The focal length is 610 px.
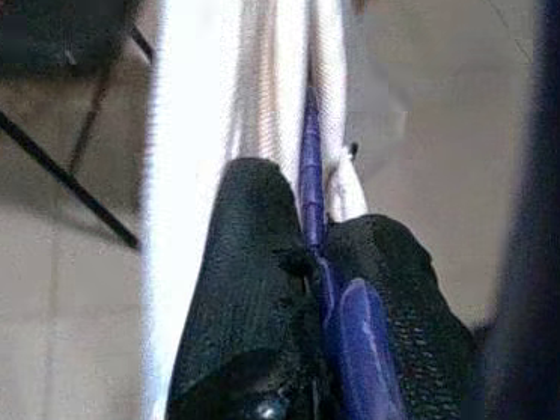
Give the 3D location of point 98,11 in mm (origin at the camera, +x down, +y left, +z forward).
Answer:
(-281, 258, 835)

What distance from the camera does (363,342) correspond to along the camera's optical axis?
63mm

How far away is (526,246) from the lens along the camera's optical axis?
62mm

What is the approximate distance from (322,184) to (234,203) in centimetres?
2.4

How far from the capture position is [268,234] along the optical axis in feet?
0.24

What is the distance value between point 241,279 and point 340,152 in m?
0.05

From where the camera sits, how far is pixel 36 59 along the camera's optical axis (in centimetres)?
78.4

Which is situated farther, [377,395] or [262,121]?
[262,121]

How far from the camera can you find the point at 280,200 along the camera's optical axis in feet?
0.28

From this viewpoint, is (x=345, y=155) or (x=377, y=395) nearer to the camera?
(x=377, y=395)

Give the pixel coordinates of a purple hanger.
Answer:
(348, 350)

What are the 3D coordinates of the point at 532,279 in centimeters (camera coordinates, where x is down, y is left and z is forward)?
(0.7, -2.5, 6.1)

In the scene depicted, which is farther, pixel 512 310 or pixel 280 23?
pixel 280 23

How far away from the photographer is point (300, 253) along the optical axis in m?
0.07

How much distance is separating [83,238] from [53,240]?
5.2 cm

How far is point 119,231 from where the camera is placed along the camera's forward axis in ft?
3.32

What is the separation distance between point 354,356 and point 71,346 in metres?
0.95

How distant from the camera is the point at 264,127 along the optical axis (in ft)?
0.34
